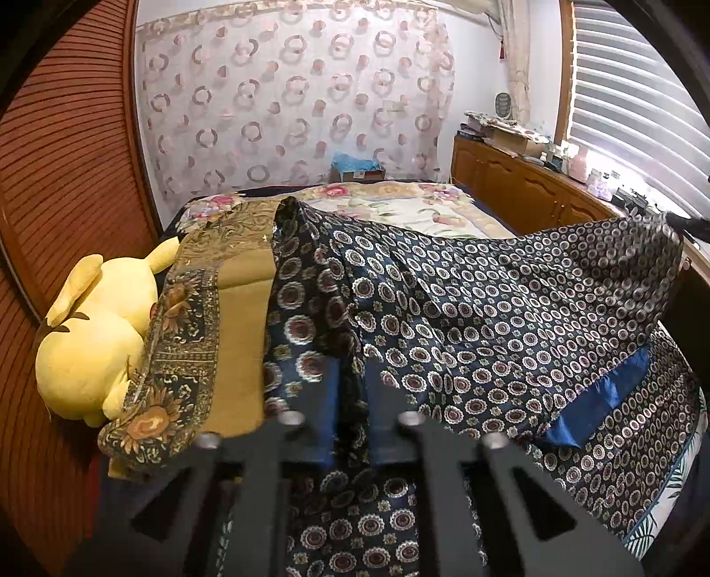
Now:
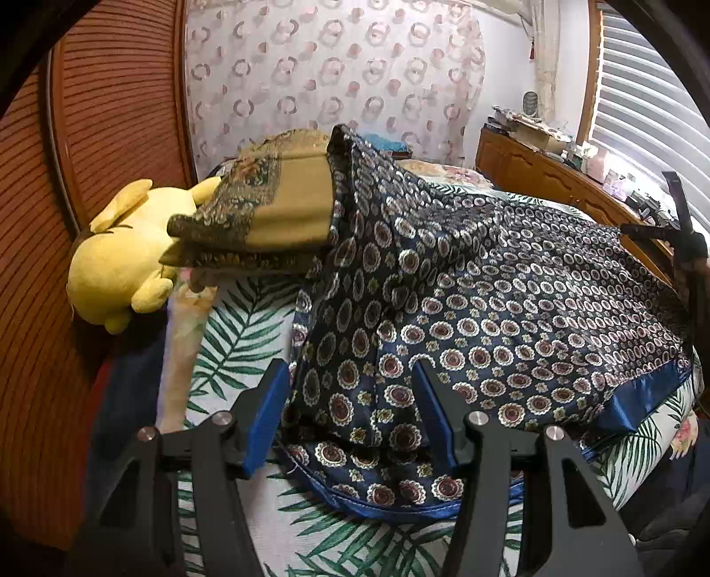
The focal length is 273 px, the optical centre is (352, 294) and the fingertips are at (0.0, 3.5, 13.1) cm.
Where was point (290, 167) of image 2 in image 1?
[229, 302]
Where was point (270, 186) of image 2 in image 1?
[207, 344]
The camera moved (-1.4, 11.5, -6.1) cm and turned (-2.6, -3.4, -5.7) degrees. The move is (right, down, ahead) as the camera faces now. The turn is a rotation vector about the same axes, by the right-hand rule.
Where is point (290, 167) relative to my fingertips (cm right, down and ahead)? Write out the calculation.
In image 1: (229, 302)
Lens distortion: too large to triangulate
Depth by eye ≈ 24.1 cm
Right of the camera ≈ -6.0 cm
Down from the camera ≈ -12.4 cm
From the fingertips = (right, down, depth) - fingertips = (-6.0, -12.4, 24.1) - (0.0, 3.5, 13.1) = (-6.0, -15.9, 11.0) cm
Between the fingers? no
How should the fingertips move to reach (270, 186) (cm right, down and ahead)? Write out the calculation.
In image 1: (207, 344)
Lens distortion: too large to triangulate
Depth by eye ≈ 22.0 cm
Right of the camera ≈ -7.3 cm
Down from the camera ≈ -9.5 cm
From the fingertips = (right, down, depth) - fingertips = (-7.3, -9.5, 22.0) - (0.0, 3.5, 13.1) = (-7.3, -13.0, 8.9) cm
Between the fingers? no
